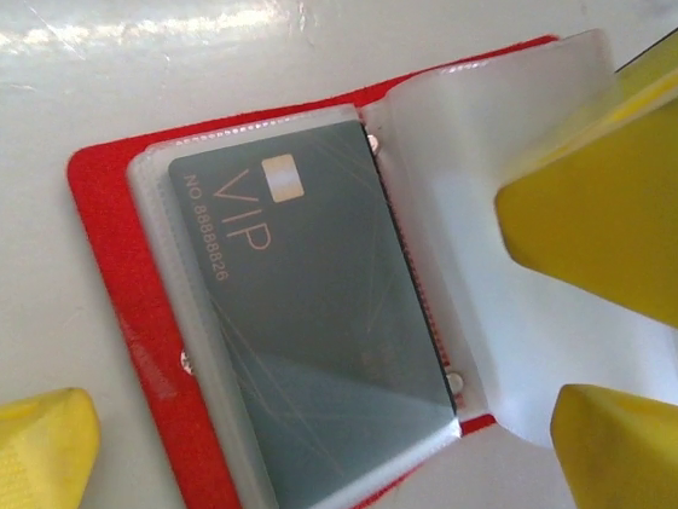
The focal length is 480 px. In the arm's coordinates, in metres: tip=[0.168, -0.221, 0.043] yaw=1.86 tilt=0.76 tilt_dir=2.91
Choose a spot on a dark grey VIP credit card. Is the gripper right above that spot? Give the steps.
Dark grey VIP credit card: pixel (340, 372)
Going straight down, the gripper lands at: (290, 399)
Gap right in the picture: about 0.012 m
Gap up in the picture: about 0.005 m
Picture right, in the arm's axes = (cos(yaw), sin(yaw)) = (cos(1.86), sin(1.86)) = (-0.285, 0.958)
Picture up, in the arm's axes = (-sin(yaw), cos(yaw)) = (-0.958, -0.285)
Move = gap right * picture right + gap up * picture up = 0.012 * (-0.285, 0.958) + 0.005 * (-0.958, -0.285) = (-0.008, 0.010) m
New position = tip + move = (0.168, -0.221) + (-0.008, 0.010) = (0.160, -0.211) m
Distance to move = sqrt((-0.008)^2 + 0.010^2) = 0.013 m
Lined up (within 0.02 m)? 0.013 < 0.02, so yes
